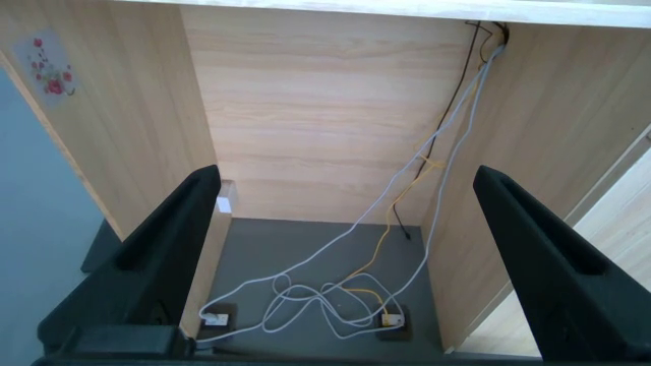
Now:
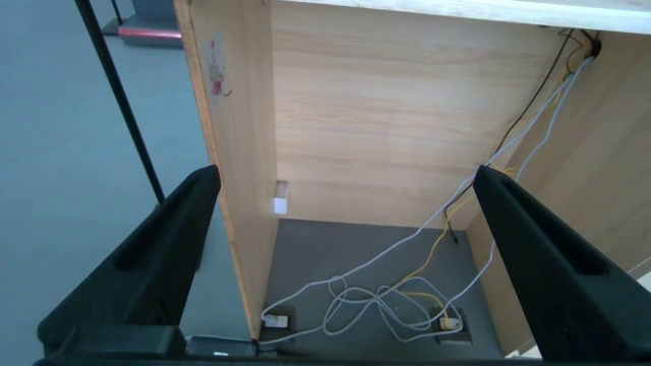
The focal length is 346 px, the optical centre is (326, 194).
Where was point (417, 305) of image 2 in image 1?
[360, 301]
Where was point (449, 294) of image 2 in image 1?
[391, 289]
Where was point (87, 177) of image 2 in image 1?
[51, 180]
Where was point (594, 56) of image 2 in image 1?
[504, 44]
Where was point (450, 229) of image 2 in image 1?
[400, 224]
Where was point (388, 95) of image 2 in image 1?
[311, 90]
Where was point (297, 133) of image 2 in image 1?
[231, 132]
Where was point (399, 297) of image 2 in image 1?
[343, 294]
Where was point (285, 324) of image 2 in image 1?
[225, 322]
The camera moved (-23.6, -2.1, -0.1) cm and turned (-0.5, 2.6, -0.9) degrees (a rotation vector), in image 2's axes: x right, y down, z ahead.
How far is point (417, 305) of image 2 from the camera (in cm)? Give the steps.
Same point in image 1: (360, 301)
Lens distortion: small
Without the rotation = (360, 301) rotated by (0.5, -2.6, 0.9) degrees = (342, 298)
Parallax in x = 342 − 417 = -75 px
Pixels from centre = 342 − 326 = 16 px
Depth = (focal length × move right − pixels from centre × move ahead) ÷ parallax = (346 × (-23.6) − 16 × (-0.1)) ÷ (-75) = (-8165.6 − (-1.6)) ÷ (-75) = -8164 ÷ (-75) = 108.9 cm
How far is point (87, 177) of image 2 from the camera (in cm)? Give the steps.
Same point in image 1: (51, 180)
Lens distortion: small
Without the rotation = (51, 180) rotated by (0.5, -2.6, 0.9) degrees = (25, 172)
Parallax in x = 25 − 87 = -62 px
Pixels from centre = 25 − 326 = -301 px
Depth = (focal length × move right − pixels from centre × move ahead) ÷ parallax = (346 × (-23.6) − (-301) × (-0.1)) ÷ (-62) = (-8165.6 − 30.1) ÷ (-62) = -8195.7 ÷ (-62) = 132.2 cm
